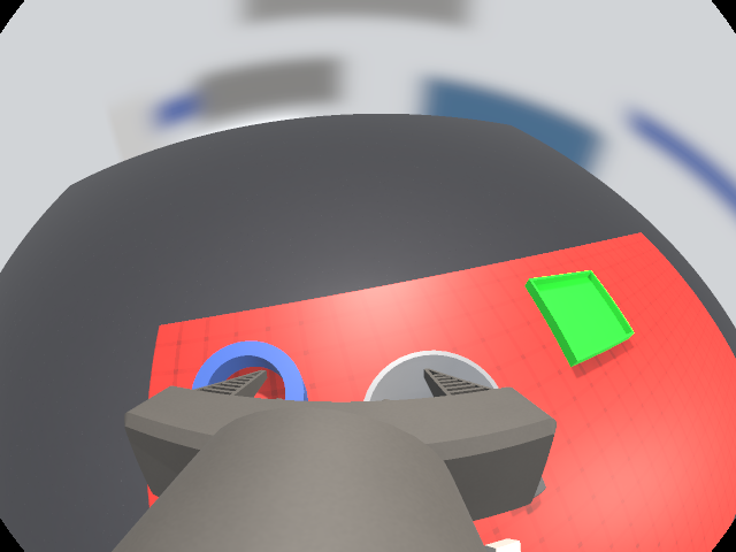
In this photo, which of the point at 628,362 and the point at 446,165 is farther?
the point at 446,165

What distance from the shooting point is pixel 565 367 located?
25.2 cm

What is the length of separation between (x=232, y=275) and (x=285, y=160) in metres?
1.573

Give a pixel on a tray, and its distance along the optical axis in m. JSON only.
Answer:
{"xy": [579, 314], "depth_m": 0.303}

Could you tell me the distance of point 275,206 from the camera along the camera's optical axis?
1833mm

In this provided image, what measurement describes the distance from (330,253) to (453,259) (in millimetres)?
696

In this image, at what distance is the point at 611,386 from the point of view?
0.741 ft

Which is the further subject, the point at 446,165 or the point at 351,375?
the point at 446,165

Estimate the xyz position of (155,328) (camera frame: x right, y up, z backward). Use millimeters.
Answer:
(-1067, -263, -1073)

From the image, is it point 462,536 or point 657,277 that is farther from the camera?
point 657,277

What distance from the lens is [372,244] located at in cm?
156.9

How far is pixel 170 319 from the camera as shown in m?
1.122

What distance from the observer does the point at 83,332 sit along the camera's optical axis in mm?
966

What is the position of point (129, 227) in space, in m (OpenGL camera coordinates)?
(-2.018, 0.413, -1.674)

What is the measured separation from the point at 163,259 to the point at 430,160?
8.199ft

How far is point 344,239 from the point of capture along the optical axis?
158.9cm

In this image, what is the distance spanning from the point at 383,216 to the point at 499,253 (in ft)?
2.587

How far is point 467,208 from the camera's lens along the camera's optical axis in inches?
75.80
